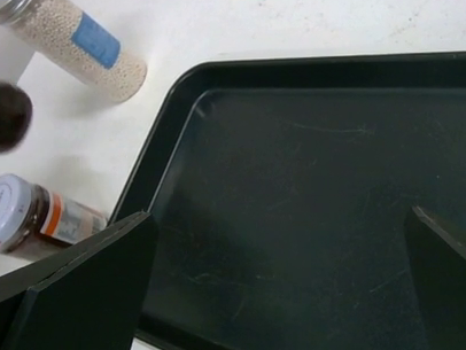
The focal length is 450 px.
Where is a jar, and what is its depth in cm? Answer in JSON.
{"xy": [23, 2], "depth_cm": 39.3}
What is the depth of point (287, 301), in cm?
30.4
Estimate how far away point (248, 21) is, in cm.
46.5
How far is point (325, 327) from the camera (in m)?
0.28
